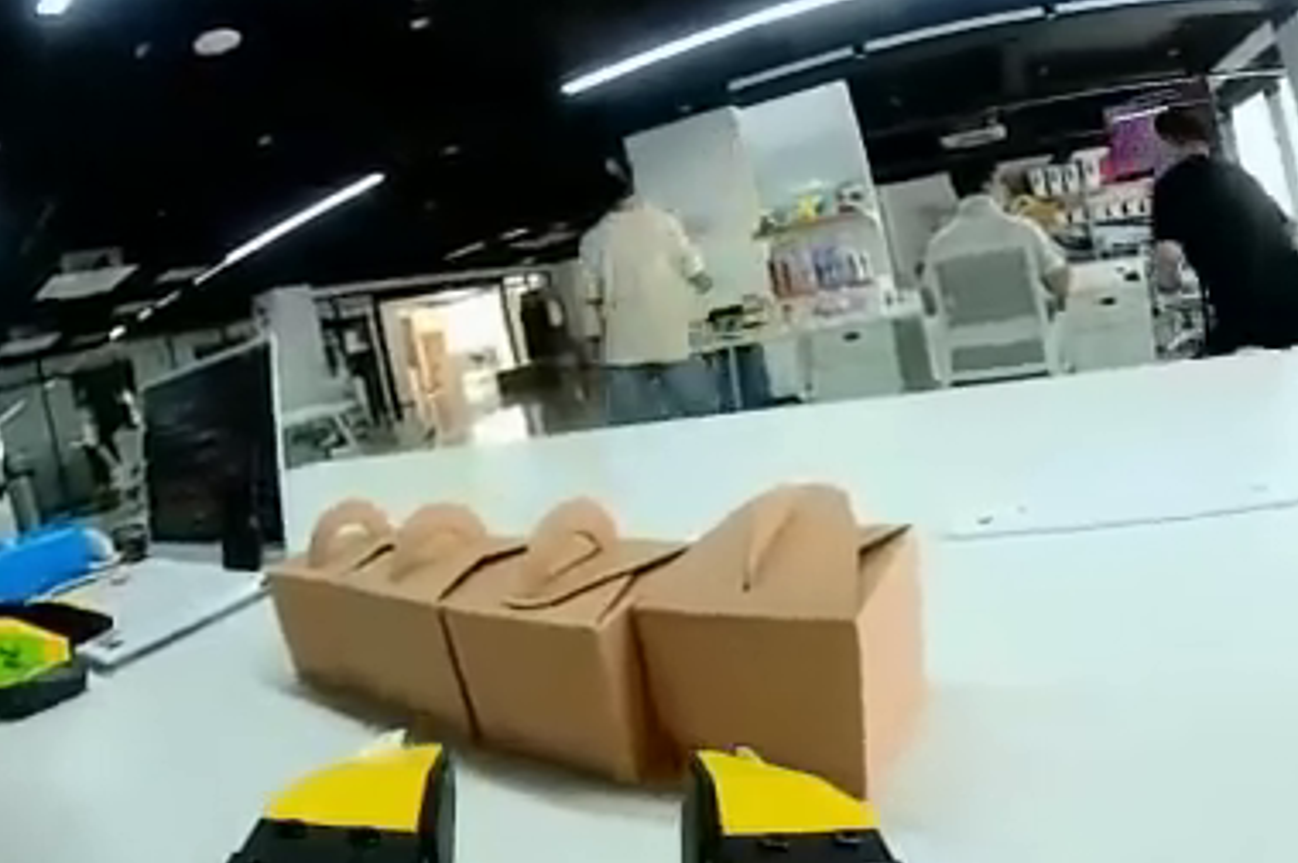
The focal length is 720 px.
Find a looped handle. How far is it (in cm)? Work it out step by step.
Pixel: (577, 532)
Endpoints: (523, 565), (608, 513)
Size in pixels = √((608 − 523)² + (565 − 513)²) = 100 px
True size ≈ 4.9 cm
Distance = focal length × true size ÷ size in pixels = 720 × 4.9 ÷ 100 = 35.3 cm
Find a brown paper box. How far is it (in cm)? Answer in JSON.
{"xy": [357, 611], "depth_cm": 39.0}
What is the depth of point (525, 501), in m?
0.88
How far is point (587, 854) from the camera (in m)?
0.24
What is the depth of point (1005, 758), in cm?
22.6
